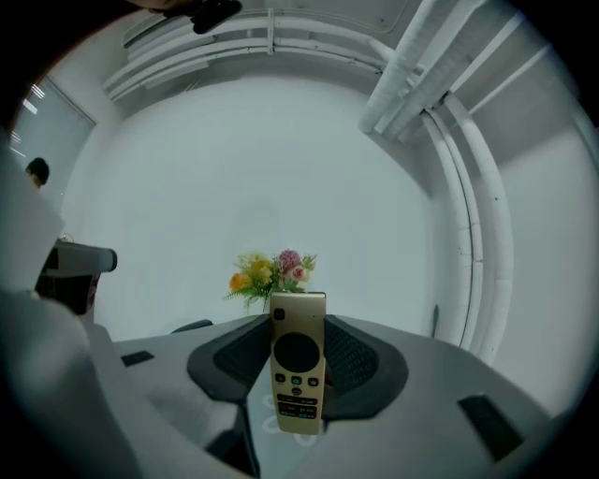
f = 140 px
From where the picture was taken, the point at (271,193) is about 666 millimetres away.
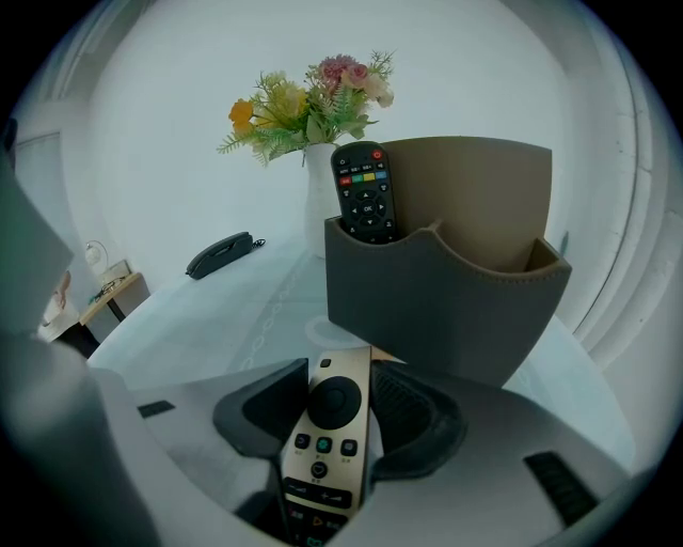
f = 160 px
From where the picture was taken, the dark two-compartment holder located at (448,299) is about 82 millimetres away.
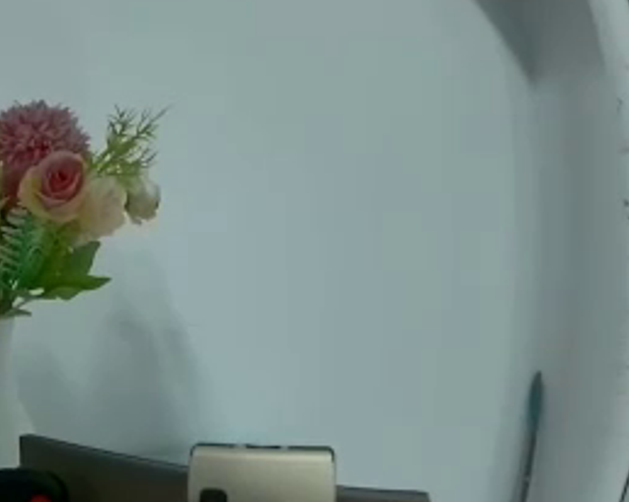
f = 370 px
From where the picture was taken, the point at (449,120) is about 724 millimetres away.
